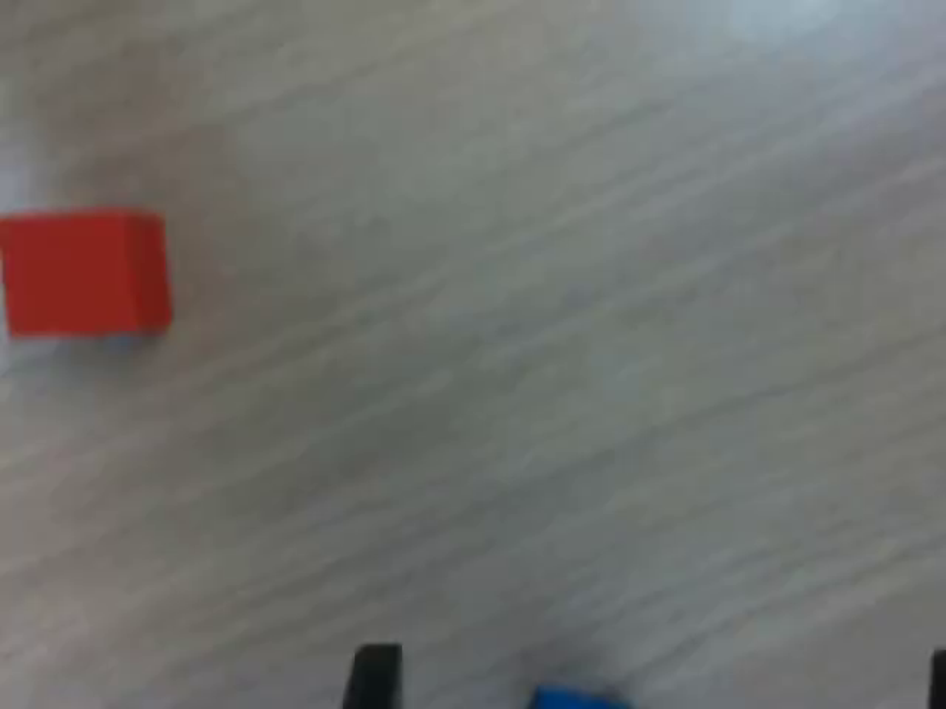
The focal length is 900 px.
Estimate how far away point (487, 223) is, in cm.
20.9
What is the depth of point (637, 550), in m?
0.22
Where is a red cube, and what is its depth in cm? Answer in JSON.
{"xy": [86, 272], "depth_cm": 18.1}
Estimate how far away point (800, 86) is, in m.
0.21
